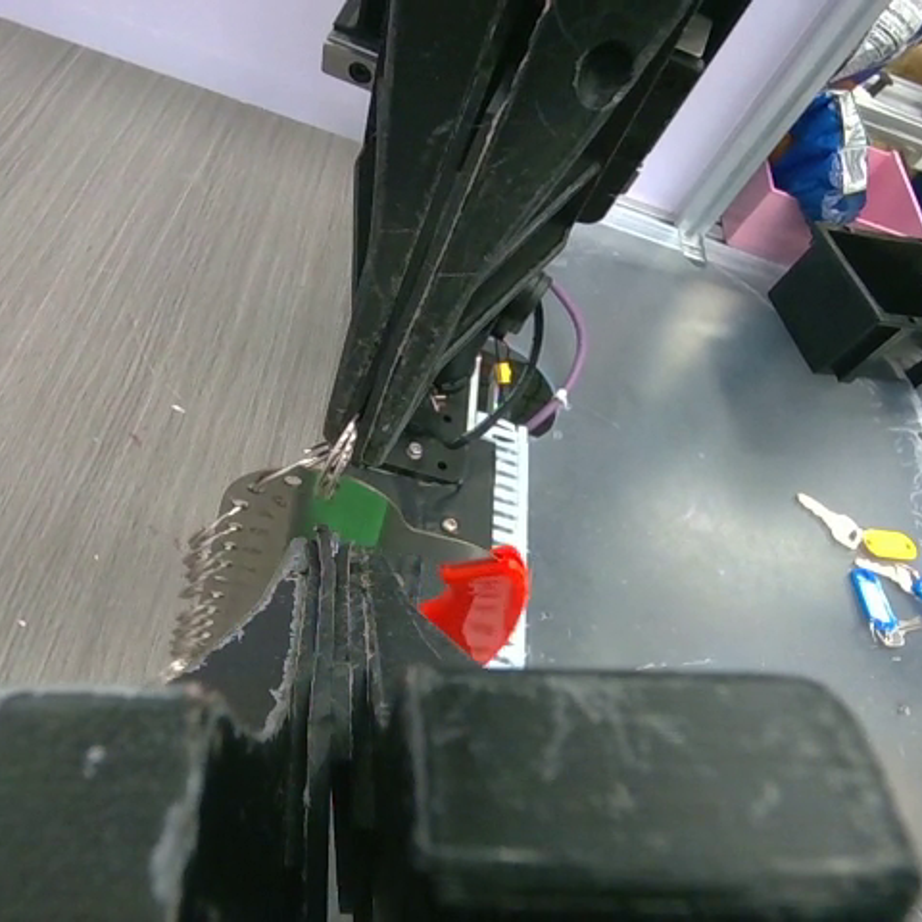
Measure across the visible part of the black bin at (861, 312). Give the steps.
Real size ≈ 13.1 cm
Opposite edges: (863, 375), (877, 234)
Size in pixels = √((877 - 863)² + (375 - 234)²) = 142 px
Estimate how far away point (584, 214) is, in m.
0.179
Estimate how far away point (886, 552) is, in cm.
55.2
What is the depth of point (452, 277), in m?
0.133
